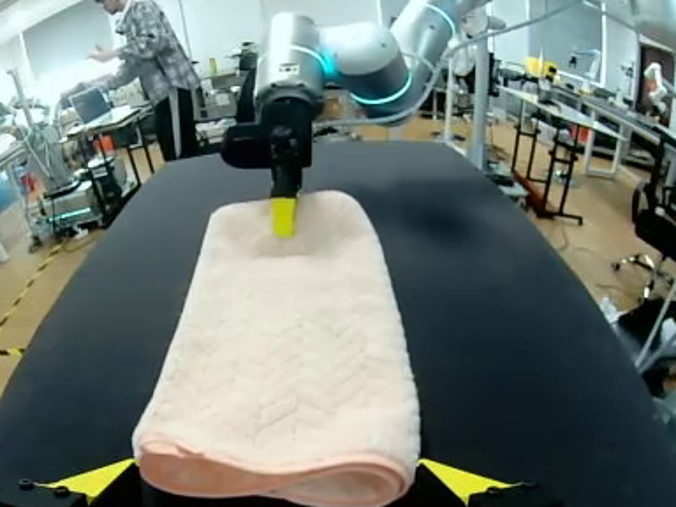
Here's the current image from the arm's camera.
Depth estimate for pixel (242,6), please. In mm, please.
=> 3506
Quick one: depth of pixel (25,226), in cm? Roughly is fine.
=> 235
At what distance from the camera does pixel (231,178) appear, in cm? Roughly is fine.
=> 66
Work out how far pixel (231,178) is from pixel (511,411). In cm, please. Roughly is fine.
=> 58
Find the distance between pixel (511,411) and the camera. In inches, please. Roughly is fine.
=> 10
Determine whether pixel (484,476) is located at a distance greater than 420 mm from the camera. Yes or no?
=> No.
